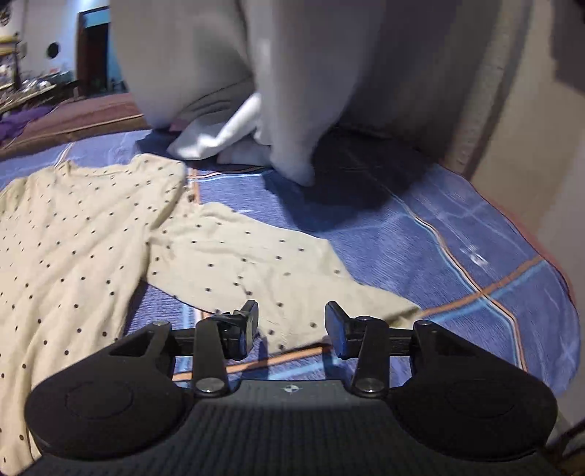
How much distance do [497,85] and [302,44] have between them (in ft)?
1.87

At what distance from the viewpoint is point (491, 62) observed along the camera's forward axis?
1.352 feet

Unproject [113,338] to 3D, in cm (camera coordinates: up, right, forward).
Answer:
(-7.8, -14.0, 17.1)

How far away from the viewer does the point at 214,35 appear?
0.30 metres

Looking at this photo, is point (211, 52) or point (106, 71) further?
point (106, 71)

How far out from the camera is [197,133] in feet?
1.32

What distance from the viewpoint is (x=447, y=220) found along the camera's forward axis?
377 mm

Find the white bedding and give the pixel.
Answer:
(256, 92)

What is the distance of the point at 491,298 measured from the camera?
24.7 centimetres

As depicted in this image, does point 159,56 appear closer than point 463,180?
Yes

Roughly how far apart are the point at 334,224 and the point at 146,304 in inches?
9.22

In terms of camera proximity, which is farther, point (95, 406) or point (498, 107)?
point (498, 107)

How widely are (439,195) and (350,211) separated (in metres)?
0.20

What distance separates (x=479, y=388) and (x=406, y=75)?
641 millimetres

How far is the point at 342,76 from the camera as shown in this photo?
237 millimetres

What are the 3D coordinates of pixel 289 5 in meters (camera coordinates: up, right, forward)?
(0.201, -0.002, 0.171)

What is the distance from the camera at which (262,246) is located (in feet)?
0.93

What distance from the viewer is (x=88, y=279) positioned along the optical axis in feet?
0.69
